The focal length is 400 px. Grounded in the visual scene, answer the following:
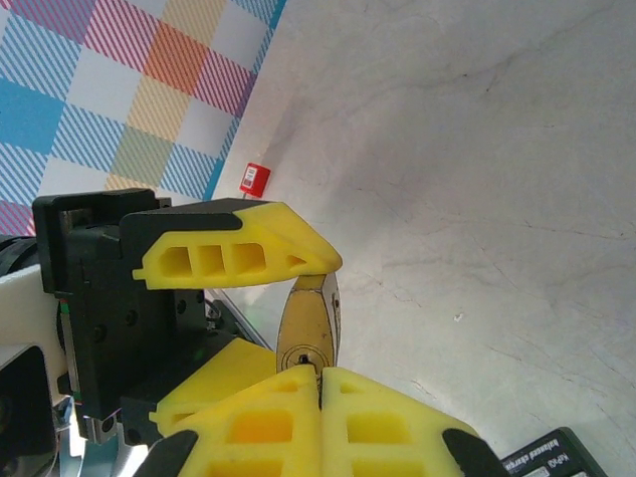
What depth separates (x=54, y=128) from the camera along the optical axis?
23.43 inches

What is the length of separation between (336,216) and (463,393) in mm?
233

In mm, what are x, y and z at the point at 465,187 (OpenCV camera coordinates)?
(131, -46, 351)

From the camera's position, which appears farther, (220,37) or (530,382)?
(220,37)

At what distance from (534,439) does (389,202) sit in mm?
237

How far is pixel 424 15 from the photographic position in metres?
0.429

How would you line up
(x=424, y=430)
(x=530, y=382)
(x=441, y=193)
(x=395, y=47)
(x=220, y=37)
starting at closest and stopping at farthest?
(x=424, y=430) < (x=530, y=382) < (x=441, y=193) < (x=395, y=47) < (x=220, y=37)

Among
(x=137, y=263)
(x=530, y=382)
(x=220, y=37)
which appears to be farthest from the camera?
(x=220, y=37)

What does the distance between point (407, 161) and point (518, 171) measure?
11.4cm

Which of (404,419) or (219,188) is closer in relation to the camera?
(404,419)

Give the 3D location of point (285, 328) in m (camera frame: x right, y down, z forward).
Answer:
(-0.010, 0.027, 0.117)

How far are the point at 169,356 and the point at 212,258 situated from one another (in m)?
0.066

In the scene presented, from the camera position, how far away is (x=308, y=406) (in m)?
0.072

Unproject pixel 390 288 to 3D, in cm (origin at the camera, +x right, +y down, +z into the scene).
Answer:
(7.1, 4.9, 38.9)

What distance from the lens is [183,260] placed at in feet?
0.440

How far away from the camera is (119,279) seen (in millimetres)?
131

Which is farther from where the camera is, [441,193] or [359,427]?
[441,193]

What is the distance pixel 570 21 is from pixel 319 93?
303 millimetres

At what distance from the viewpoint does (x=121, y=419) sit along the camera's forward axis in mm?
157

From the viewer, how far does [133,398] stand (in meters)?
0.141

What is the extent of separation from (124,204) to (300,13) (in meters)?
0.580

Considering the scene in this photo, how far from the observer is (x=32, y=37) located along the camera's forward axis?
1.781ft

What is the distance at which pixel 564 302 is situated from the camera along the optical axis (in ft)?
0.911
